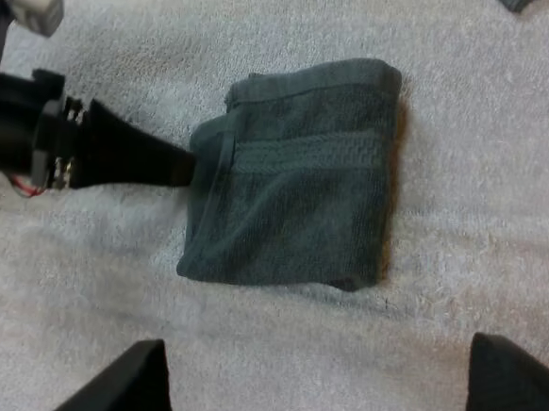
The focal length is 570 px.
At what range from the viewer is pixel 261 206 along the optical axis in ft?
1.164

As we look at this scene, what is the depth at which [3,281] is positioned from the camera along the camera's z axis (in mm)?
479

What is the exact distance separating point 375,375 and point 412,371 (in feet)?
0.077

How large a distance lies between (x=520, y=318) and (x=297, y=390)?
15.0 centimetres

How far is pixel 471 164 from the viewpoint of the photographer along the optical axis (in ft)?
1.204

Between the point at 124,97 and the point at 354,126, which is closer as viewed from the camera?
the point at 354,126

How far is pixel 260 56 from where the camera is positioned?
44.1cm

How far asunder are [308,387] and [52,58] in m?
0.352

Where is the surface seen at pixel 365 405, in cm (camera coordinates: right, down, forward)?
(5.9, 12.9, 36.9)

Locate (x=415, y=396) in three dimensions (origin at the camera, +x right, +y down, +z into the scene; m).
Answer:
(0.089, 0.120, 0.359)

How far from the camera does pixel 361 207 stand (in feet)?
1.094

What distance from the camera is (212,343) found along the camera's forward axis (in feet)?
1.367

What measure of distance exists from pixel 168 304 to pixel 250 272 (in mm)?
110

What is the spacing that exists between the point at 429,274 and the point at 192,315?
175mm

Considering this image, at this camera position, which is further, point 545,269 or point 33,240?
point 33,240

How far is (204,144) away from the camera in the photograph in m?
0.401

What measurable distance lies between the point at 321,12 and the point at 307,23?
0.012 metres

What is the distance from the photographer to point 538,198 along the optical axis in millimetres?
352

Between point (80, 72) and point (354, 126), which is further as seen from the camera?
point (80, 72)

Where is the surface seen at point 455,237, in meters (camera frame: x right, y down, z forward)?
(0.115, 0.020, 0.366)

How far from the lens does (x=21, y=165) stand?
334 millimetres
